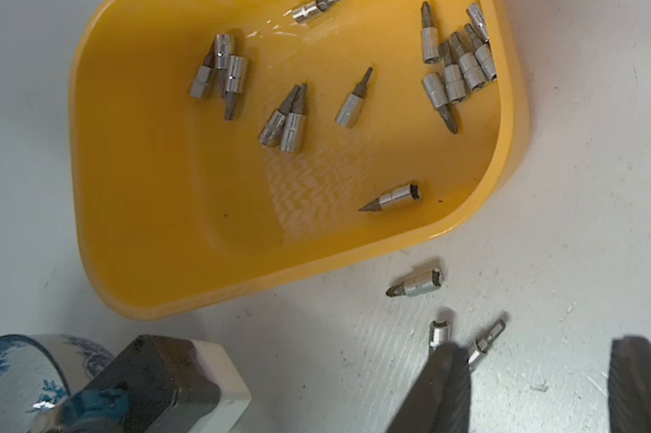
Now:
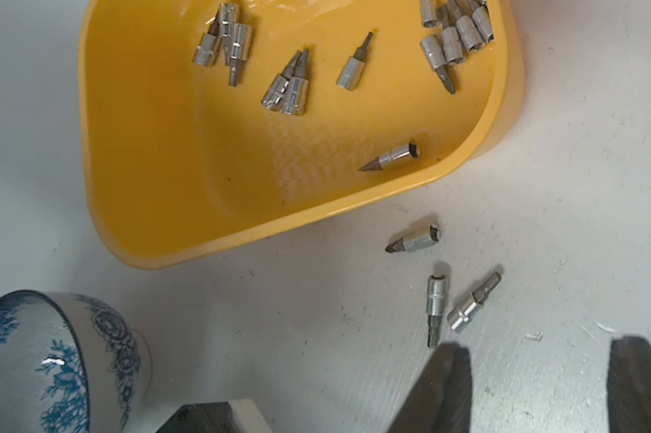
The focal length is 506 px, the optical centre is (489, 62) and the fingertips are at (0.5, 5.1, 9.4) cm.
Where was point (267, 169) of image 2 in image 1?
[265, 207]
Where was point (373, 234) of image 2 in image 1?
[374, 277]
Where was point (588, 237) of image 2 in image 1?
[596, 285]
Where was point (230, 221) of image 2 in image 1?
[227, 261]
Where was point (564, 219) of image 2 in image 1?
[571, 265]
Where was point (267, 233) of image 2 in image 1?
[269, 283]
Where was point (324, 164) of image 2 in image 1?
[322, 203]
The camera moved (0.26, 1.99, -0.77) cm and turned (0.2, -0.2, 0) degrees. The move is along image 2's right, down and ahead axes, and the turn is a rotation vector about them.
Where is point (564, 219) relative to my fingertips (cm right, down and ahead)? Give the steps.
Match in image 1: (571, 265)
Lens distortion: small
With the camera's turn undone = (571, 265) rotated by (-0.2, 0.2, 0) degrees = (573, 267)
Disparity in y = 267 - 219 = 48 px
Pixels from centre = 267 - 62 = 205 px
Depth = (focal length * move down - pixels from centre * move ahead) / disparity = (506 * 1.99 - 205 * (-0.77)) / 48 = (1006.94 - (-157.85)) / 48 = 1164.79 / 48 = 24.3 cm
Right of the camera ~ 3.6 cm
Down from the camera ~ 7.1 cm
Offset = (right, down, depth) - fingertips = (3.6, 7.1, 24.3) - (0.5, 5.1, 9.4) = (3.1, 2.0, 14.9) cm
Between the fingers? no
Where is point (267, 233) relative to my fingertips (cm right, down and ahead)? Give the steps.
Match in image 1: (269, 283)
Lens distortion: small
With the camera's turn undone = (269, 283) rotated by (-0.2, 0.2, 0) degrees = (271, 285)
Disparity in y = 285 - 233 = 52 px
Pixels from centre = 285 - 62 = 223 px
Depth = (focal length * move down - pixels from centre * move ahead) / disparity = (506 * 1.99 - 223 * (-0.77)) / 52 = (1006.94 - (-171.71)) / 52 = 1178.65 / 52 = 22.7 cm
Right of the camera ~ -10.0 cm
Down from the camera ~ 7.2 cm
Offset = (right, down, depth) - fingertips = (-10.0, 7.2, 22.7) - (0.5, 5.1, 9.4) = (-10.5, 2.1, 13.3) cm
Between the fingers? no
